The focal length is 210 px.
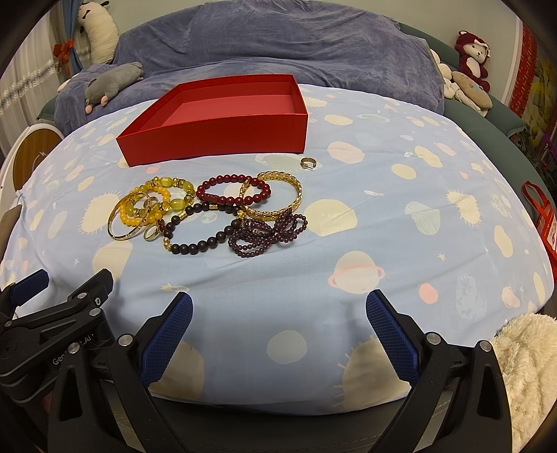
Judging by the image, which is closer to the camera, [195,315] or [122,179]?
[195,315]

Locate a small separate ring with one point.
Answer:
[308, 162]

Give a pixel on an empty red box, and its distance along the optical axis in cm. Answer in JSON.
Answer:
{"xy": [223, 134], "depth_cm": 21.5}

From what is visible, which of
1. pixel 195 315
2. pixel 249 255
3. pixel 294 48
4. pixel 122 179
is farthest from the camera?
pixel 294 48

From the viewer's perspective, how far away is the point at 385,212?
0.613 ft

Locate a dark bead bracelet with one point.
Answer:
(194, 248)

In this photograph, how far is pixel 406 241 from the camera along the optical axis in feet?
0.545

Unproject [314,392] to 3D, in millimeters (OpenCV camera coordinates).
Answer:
(20, 92, 100)

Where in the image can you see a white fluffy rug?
[521, 365]

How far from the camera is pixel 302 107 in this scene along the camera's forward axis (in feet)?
0.758

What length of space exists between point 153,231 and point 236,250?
0.278 ft

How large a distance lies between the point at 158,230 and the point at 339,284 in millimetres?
153

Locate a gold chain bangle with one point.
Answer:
(274, 199)

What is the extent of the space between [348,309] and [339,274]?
27mm

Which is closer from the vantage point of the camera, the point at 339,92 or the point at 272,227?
the point at 272,227

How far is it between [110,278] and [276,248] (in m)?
0.134

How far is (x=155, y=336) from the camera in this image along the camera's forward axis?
0.070 meters

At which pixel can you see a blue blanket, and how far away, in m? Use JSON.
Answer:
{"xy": [278, 53], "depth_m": 0.909}

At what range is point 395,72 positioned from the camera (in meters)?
0.794

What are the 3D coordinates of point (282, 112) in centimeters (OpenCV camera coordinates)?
(0.5, -20.5, 32.1)

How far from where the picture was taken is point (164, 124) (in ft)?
1.015

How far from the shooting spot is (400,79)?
782mm

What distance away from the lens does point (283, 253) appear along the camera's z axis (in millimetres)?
159
